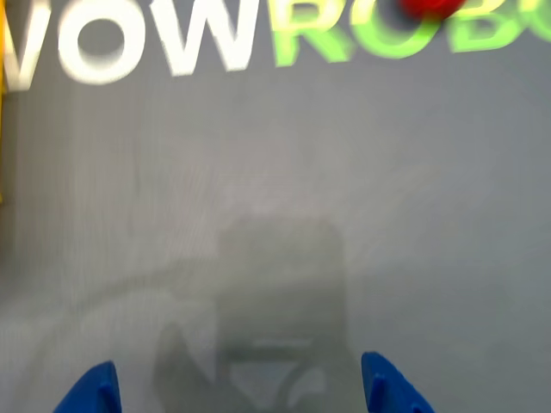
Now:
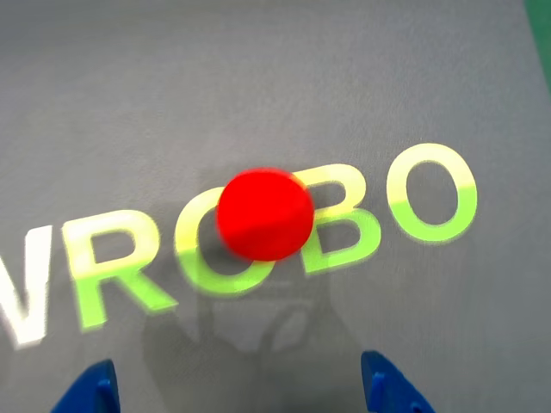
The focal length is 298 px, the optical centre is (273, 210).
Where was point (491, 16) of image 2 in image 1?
out of view
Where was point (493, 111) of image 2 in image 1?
out of view
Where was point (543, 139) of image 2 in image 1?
out of view
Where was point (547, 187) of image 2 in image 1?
out of view
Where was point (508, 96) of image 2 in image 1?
out of view
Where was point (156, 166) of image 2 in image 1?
out of view
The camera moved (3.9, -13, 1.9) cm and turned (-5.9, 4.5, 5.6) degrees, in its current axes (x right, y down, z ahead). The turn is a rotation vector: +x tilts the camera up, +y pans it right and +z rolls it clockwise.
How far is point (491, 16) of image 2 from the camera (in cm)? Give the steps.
Match in image 1: out of view, so can't triangulate
Estimated depth ~ 14.5 cm
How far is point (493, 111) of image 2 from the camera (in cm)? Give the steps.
Match in image 1: out of view, so can't triangulate
Estimated depth ~ 14.1 cm
